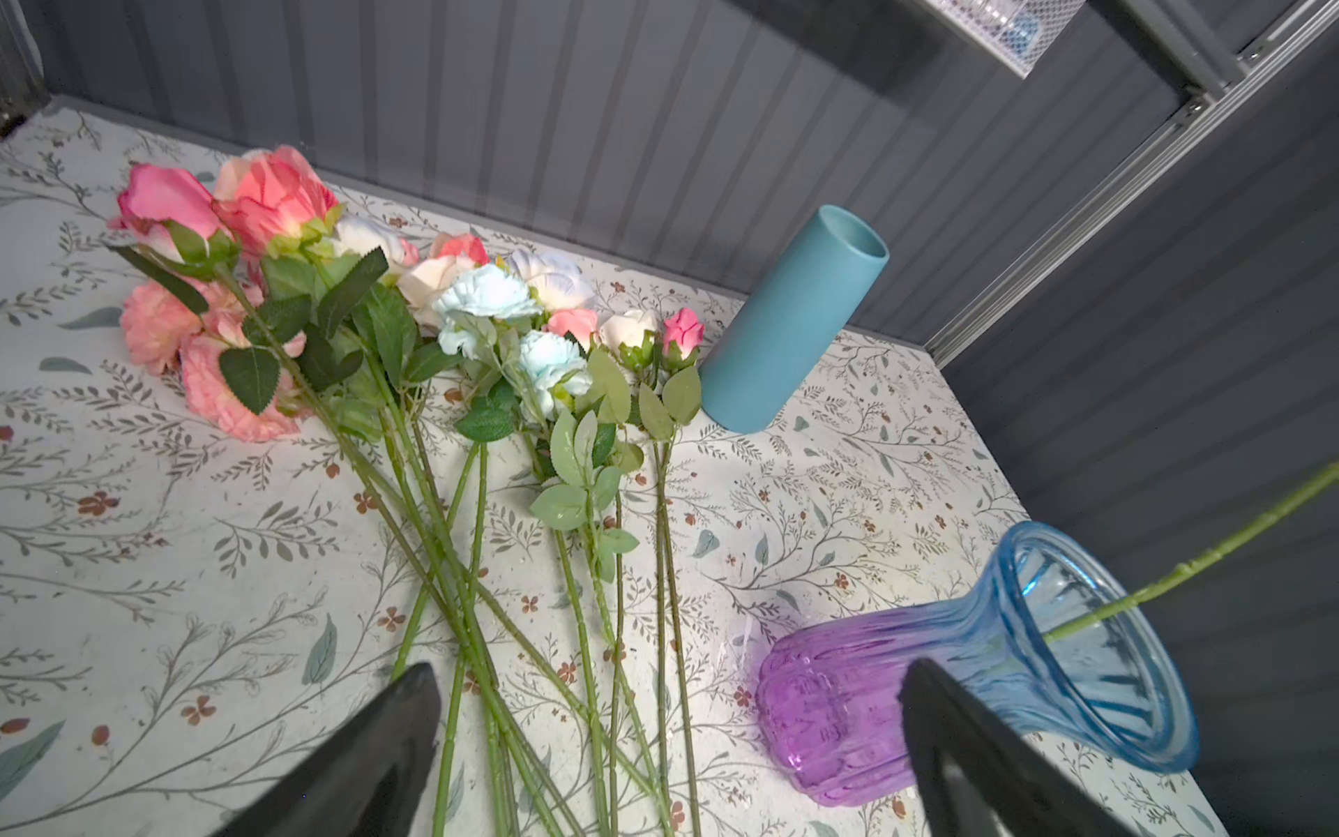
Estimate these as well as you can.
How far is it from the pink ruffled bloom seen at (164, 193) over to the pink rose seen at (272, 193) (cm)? approximately 5.0 cm
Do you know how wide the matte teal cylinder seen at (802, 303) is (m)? approximately 0.084 m
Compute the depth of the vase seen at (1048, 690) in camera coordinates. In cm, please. approximately 18.9 cm
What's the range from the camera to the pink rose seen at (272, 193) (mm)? approximately 307 mm
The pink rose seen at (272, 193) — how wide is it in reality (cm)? approximately 6.7 cm
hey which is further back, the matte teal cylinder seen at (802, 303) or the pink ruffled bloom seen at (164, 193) the matte teal cylinder
